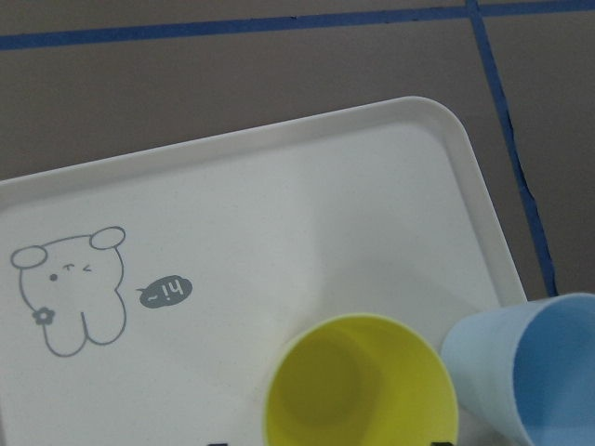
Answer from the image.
- What's the distance from my viewpoint to the yellow cup @ <361, 383>?
- Approximately 24.2 cm.
- closest to cam between the surface at <568, 102> and the surface at <473, 363>?
- The surface at <473, 363> is nearer the lens.
- Checking: how far is the surface at <22, 74> from my camera right now?
- 25.4 cm or so.
- How far away does the surface at <448, 24> sit from the point where this was shot?
- Looks like 31.0 cm.
- distance the yellow cup @ <361, 383> and the surface at <54, 81>
- approx 25.1 cm
- How far back from the lens is the surface at <54, 81>?
- It's about 25.6 cm away.
